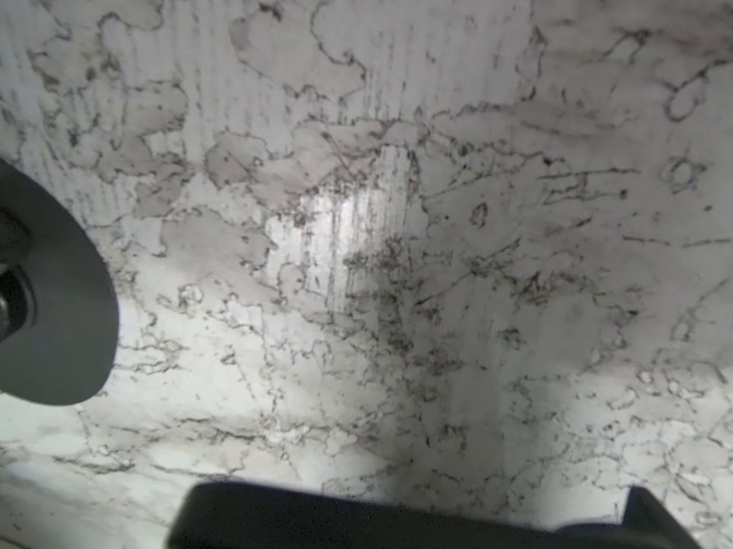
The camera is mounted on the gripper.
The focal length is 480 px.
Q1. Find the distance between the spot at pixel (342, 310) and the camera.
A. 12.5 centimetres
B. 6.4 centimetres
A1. A

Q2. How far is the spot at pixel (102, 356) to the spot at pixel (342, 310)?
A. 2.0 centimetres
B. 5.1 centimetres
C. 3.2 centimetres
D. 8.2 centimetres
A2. D

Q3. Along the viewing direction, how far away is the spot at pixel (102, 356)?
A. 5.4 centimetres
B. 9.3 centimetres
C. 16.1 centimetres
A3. C

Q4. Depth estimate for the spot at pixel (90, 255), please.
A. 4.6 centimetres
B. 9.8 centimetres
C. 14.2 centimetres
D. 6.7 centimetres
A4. C

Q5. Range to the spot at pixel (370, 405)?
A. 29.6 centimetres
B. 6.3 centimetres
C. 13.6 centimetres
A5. C

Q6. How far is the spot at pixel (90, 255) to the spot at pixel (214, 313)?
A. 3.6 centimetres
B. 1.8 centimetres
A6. A

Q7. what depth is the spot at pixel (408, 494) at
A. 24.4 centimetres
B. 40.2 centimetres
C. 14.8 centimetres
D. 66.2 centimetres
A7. C

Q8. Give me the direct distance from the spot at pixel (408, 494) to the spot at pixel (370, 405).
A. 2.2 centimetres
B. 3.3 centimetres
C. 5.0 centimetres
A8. B

